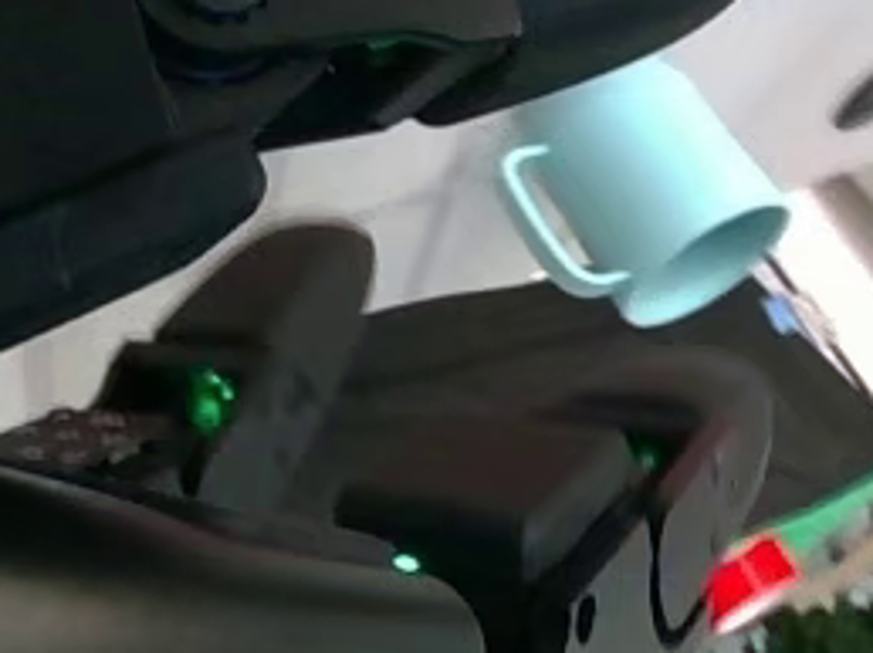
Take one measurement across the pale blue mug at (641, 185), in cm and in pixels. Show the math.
Physical span ≈ 8.6 cm
Endpoints: (541, 266), (721, 122)
Span in pixels = √((721 - 541)² + (266 - 122)²) = 231 px
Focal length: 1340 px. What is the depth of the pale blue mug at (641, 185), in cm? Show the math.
Depth = focal length · physical span / span in pixels = 1340 · 8.6 / 231 = 49.9 cm
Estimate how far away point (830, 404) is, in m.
1.138
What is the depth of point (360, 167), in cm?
53.9
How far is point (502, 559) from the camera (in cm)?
11.3
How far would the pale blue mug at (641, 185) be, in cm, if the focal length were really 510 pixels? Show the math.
Depth = focal length · physical span / span in pixels = 510 · 8.6 / 231 = 19.0 cm
